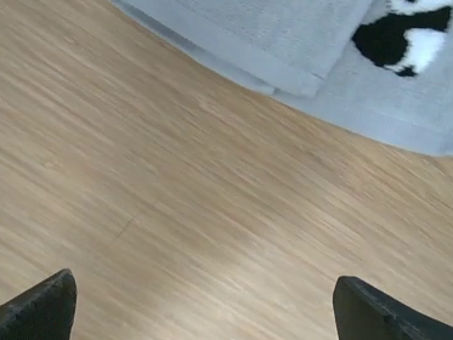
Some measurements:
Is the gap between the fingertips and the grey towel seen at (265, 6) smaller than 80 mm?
No.

